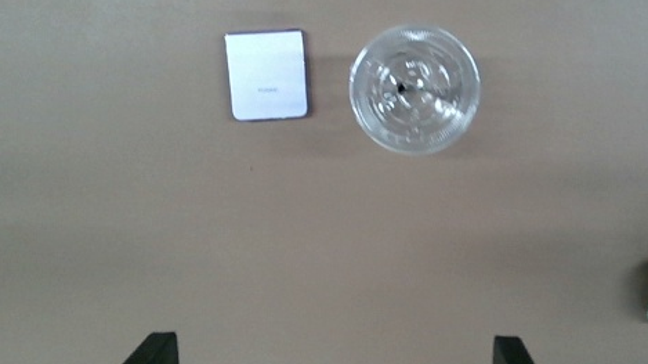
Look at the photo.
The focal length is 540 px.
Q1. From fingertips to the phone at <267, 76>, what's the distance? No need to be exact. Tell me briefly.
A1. Measured from the fingertips, the phone at <267, 76> is 41 centimetres away.

